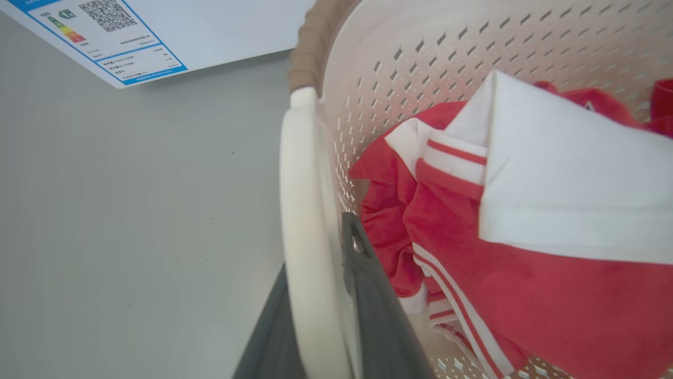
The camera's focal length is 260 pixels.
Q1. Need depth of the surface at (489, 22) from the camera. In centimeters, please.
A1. 14.4

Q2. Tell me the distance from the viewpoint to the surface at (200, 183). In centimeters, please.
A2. 26.3

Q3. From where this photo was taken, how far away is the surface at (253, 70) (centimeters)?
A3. 27.2

